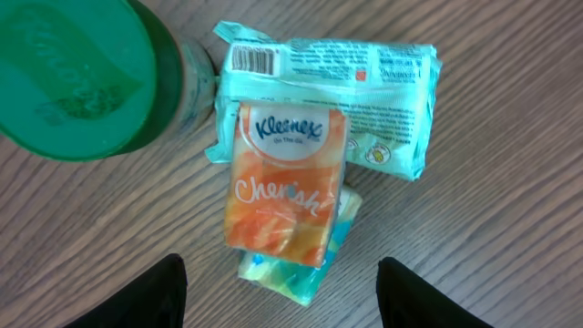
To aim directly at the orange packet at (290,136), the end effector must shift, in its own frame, up.
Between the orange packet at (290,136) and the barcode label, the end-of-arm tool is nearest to the orange packet.
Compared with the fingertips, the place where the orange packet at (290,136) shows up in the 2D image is higher.
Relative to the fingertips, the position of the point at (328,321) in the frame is lower.
